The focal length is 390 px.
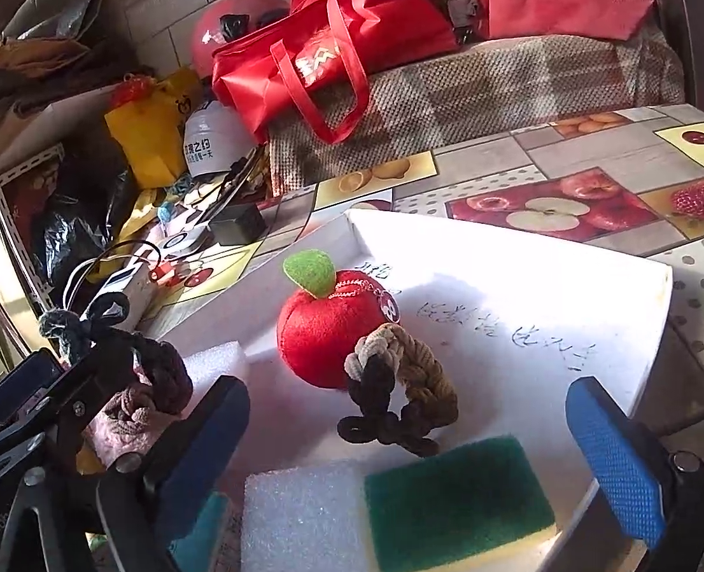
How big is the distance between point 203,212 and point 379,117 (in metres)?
0.40

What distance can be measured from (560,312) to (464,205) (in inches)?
7.06

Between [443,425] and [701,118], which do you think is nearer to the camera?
[443,425]

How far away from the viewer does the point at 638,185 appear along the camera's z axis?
0.880ft

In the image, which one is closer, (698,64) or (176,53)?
(698,64)

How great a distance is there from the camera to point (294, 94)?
1.822 ft

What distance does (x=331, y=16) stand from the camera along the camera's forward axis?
491 millimetres

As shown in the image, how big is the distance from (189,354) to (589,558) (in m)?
0.26

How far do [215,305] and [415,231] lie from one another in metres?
0.15

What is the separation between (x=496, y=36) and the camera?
1.747 ft

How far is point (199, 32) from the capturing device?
2.161ft

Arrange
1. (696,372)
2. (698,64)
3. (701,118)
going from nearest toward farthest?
(696,372)
(701,118)
(698,64)

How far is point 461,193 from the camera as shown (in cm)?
37.5

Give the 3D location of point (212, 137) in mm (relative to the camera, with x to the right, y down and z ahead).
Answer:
(-298, -301, 740)

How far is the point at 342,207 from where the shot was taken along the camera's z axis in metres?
0.45

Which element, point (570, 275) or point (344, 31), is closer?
point (570, 275)

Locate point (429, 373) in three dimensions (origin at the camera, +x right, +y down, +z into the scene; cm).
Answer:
(3.3, 3.8, 16.4)

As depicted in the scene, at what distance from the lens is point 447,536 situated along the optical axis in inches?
4.07

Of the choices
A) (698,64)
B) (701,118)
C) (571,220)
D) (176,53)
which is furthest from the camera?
(176,53)

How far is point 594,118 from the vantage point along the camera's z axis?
40.3 cm

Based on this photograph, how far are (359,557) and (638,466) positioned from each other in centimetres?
9.6

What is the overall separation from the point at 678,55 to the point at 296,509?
80.6 centimetres

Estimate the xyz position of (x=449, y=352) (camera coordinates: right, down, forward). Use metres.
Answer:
(0.052, 0.036, 0.207)
